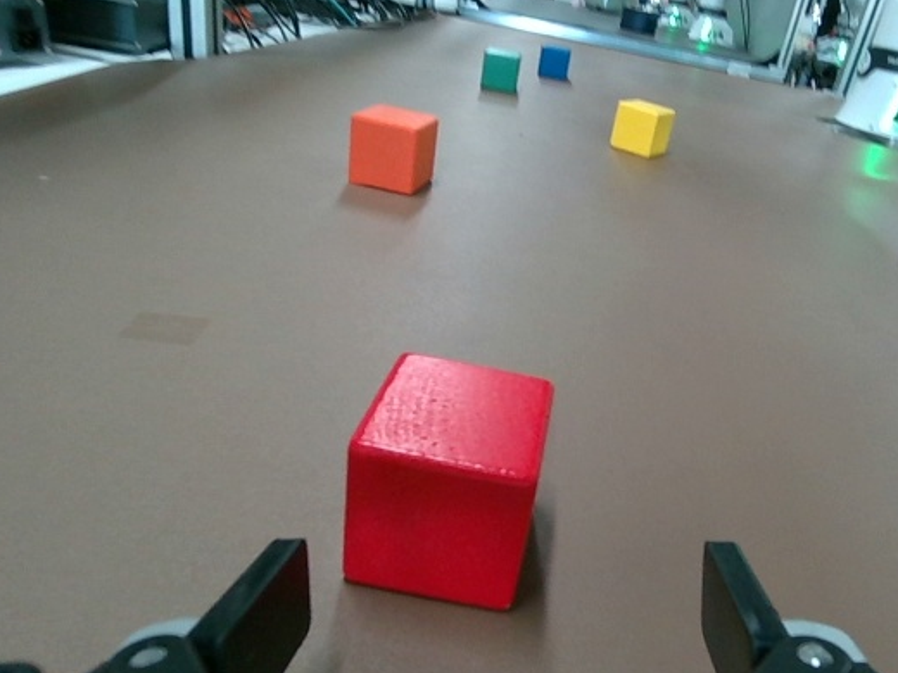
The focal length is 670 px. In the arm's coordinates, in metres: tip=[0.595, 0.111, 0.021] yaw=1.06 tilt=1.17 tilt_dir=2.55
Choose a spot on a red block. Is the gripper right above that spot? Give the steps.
Red block: at (446, 451)
Where the gripper would land: (493, 634)
Offset right in the image ≈ -0.018 m
Offset up in the image ≈ 0.016 m
Image right, in the arm's axes = (cos(yaw), sin(yaw)) = (cos(1.06), sin(1.06)) = (0.489, 0.872)
Image up, in the arm's axes = (-sin(yaw), cos(yaw)) = (-0.872, 0.489)
Move = offset right * image right + offset up * image up = -0.018 * (0.489, 0.872) + 0.016 * (-0.872, 0.489) = (-0.023, -0.008) m
Target = tip + move = (0.595, 0.111) + (-0.023, -0.008) = (0.572, 0.103) m
Distance to move = sqrt((-0.023)^2 + (-0.008)^2) = 0.024 m
Lined up (within 0.02 m)? 0.024 >= 0.02, so no
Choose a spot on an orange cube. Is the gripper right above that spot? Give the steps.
Orange cube: at (392, 150)
Where the gripper would land: (493, 634)
Offset right in the image ≈ -0.095 m
Offset up in the image ≈ 0.346 m
Image right, in the arm's axes = (cos(yaw), sin(yaw)) = (cos(1.06), sin(1.06)) = (0.489, 0.872)
Image up, in the arm's axes = (-sin(yaw), cos(yaw)) = (-0.872, 0.489)
Move = offset right * image right + offset up * image up = -0.095 * (0.489, 0.872) + 0.346 * (-0.872, 0.489) = (-0.348, 0.086) m
Target = tip + move = (0.595, 0.111) + (-0.348, 0.086) = (0.247, 0.197) m
Distance to move = sqrt((-0.348)^2 + 0.086^2) = 0.358 m
Lined up (within 0.02 m)? 0.358 >= 0.02, so no
